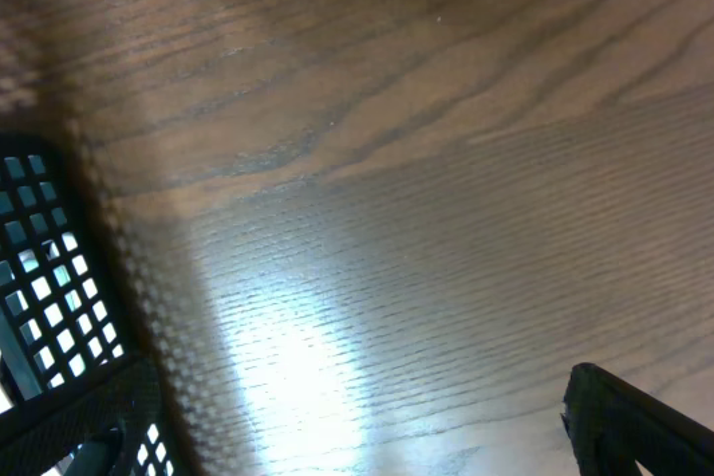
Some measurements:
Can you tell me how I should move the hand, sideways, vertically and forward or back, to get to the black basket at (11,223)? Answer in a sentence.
To land the fingertips on the black basket at (11,223), translate the gripper 13.6 centimeters to the left, 0.5 centimeters up and 8.2 centimeters forward.
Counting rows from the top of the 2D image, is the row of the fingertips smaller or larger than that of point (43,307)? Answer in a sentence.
The row number is larger for the fingertips.
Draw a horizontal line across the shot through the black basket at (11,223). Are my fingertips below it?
Yes.
